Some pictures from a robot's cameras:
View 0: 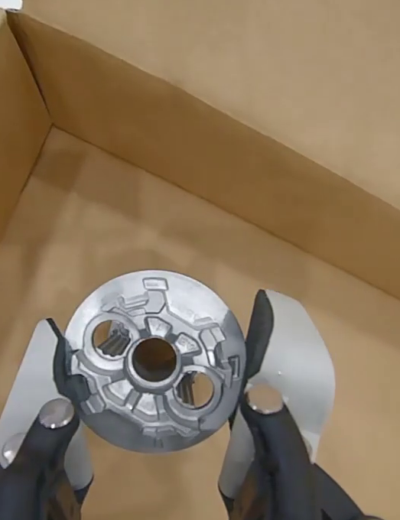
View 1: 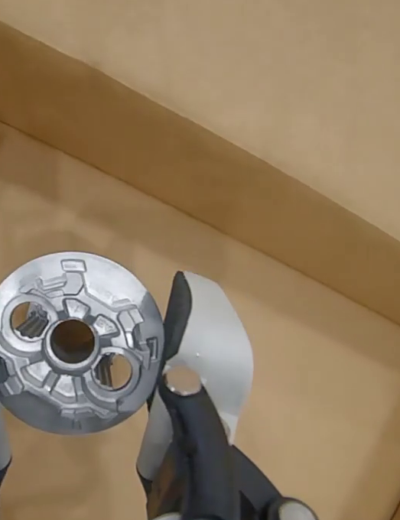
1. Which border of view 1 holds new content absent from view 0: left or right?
right
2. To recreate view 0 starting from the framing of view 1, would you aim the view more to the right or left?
left
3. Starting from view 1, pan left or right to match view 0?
left
